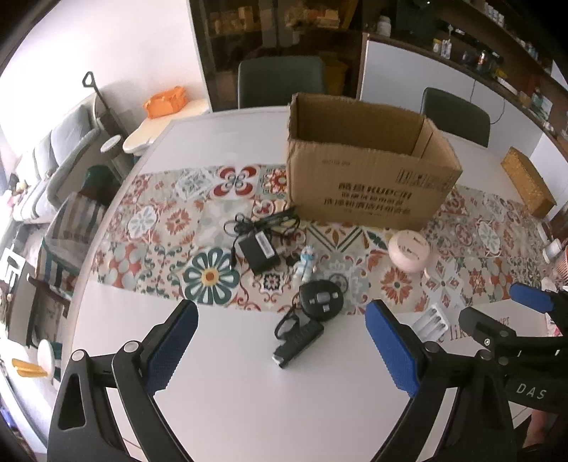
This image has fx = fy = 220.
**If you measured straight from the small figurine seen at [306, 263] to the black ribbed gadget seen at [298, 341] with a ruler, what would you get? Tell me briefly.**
Roughly 10 cm in a straight line.

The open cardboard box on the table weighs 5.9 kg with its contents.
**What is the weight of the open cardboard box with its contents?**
5.9 kg

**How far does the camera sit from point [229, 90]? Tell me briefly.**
It's about 104 cm away.

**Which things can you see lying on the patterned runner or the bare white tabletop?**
There is an open cardboard box, some black gadgets with cables, a small pale figure-like item, a round pinkish object and a white item.

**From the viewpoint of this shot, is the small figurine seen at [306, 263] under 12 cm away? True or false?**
False.

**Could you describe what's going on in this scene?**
A white table with a flowery, tile-patterned runner holds an open cardboard box and a scatter of small items, several of them black with cables. Black gripper fingers reach in from the lower edge and the right side. Chairs and a cluttered room surround the table.

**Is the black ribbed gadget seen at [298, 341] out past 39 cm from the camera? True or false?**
False.

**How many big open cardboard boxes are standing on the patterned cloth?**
Just one

